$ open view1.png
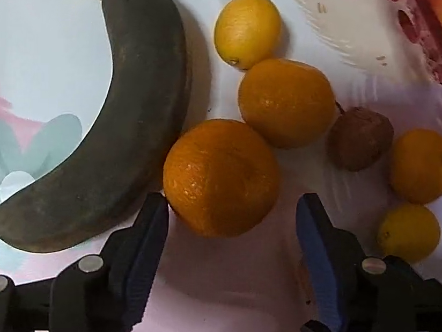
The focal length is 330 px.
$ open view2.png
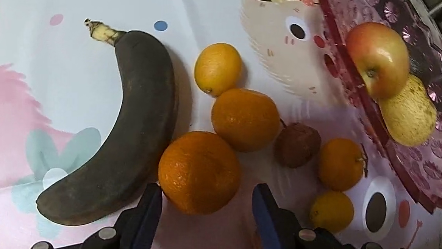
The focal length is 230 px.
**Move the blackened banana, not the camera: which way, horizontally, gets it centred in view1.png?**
right

